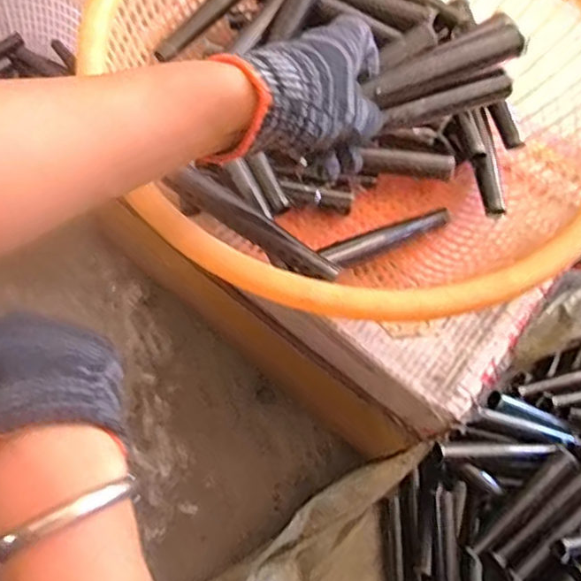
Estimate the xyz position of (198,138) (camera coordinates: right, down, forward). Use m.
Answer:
(-0.047, -0.076, 0.294)

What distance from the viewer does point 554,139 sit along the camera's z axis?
1.683ft

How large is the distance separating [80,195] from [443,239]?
1.151 ft

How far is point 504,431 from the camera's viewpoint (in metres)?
0.728

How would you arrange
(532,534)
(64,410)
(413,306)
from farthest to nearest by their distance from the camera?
1. (532,534)
2. (413,306)
3. (64,410)

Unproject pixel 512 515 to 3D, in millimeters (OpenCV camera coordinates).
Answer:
(227, 230, 695)

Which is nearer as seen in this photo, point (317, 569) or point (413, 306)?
point (413, 306)

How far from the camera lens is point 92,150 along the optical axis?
0.249 meters

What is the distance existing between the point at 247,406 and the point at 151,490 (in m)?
0.148

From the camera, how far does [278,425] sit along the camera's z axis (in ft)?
2.486

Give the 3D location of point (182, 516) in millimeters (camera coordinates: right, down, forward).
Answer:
(-126, 252, 712)

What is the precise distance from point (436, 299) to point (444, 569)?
0.432m

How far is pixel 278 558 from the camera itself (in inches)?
27.57

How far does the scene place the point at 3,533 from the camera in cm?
23.2

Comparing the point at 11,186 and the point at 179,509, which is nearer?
the point at 11,186

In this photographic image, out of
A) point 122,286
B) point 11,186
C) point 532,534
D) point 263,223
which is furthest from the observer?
point 122,286

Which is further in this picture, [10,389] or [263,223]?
[263,223]

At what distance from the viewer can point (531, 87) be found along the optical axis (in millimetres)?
542

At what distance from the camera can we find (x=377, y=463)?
0.695 meters

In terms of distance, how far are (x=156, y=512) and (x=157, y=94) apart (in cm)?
56.1

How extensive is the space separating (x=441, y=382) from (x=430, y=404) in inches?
0.78

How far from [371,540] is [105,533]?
0.532 m

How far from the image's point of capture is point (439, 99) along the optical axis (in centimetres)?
40.4
